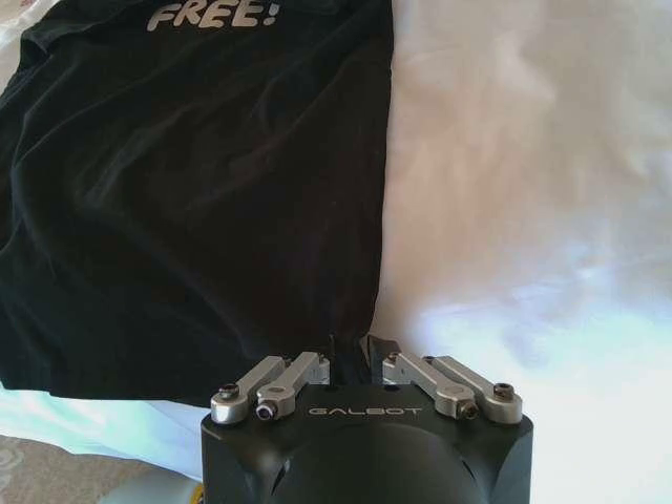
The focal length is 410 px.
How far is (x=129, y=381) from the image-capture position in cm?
26.8

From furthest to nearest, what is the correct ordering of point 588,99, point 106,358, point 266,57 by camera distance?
point 266,57
point 106,358
point 588,99

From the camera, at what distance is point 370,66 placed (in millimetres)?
325

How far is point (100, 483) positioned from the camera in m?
0.933

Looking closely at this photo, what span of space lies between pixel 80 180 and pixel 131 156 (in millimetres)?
47

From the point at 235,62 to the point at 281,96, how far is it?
0.102m

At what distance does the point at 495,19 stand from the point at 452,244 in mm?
211

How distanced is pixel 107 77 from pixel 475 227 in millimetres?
406

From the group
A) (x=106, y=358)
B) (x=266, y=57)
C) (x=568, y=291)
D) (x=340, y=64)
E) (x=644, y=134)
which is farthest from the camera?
(x=266, y=57)

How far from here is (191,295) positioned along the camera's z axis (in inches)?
10.11

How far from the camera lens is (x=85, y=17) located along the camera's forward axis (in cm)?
48.9

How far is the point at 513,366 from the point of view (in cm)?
20.0

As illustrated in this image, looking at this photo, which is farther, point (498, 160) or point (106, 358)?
point (106, 358)

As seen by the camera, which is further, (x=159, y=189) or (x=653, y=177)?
(x=159, y=189)

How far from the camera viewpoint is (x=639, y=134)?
227 mm

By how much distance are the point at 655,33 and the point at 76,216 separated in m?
0.417

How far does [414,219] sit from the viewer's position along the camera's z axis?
0.244m

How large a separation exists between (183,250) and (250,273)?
1.97 inches

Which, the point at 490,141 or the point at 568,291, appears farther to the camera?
the point at 490,141

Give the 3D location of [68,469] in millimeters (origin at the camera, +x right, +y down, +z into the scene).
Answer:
(-623, 512, 970)

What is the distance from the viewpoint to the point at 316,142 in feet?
0.928

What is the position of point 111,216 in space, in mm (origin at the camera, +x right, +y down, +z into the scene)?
(-155, -27, 290)

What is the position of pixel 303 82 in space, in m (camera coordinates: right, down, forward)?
(-0.022, -0.143, 0.338)
